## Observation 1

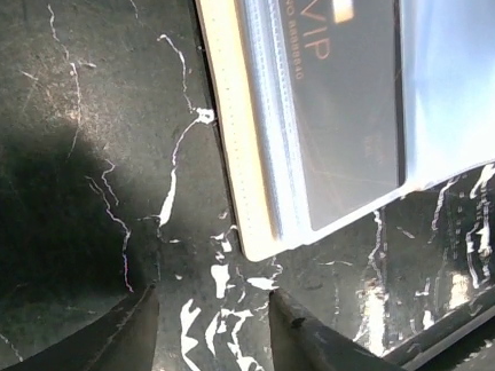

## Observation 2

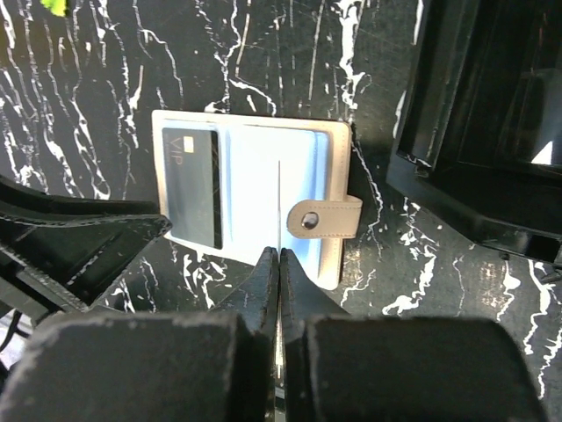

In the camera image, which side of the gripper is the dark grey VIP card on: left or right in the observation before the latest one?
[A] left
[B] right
B
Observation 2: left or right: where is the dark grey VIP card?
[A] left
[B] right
A
